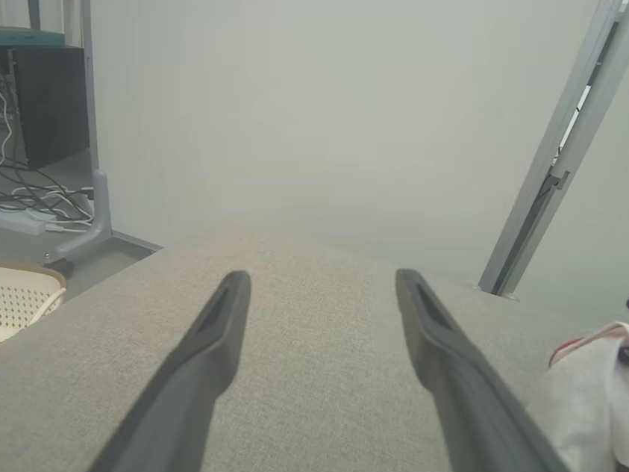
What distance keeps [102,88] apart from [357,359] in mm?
895

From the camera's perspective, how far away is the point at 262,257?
43.4 centimetres

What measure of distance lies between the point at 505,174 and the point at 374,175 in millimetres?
237

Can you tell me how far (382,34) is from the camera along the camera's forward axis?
643 millimetres

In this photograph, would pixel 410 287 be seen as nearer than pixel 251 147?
Yes

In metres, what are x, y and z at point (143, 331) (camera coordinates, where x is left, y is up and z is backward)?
(0.136, -0.077, -0.292)

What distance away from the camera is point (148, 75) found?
817mm

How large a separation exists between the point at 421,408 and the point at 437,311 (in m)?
0.203

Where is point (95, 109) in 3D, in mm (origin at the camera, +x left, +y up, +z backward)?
(519, 300, -893)

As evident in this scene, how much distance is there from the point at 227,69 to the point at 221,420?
2.309 ft

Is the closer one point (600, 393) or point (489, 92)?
point (600, 393)

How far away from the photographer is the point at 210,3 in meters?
0.722

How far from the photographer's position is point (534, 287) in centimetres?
70.3

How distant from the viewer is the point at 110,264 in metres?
0.990

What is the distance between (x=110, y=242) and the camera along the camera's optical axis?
41.24 inches

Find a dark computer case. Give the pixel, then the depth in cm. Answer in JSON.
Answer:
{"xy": [34, 104], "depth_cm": 137.6}

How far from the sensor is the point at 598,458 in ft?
0.541

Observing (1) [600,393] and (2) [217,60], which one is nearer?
(1) [600,393]
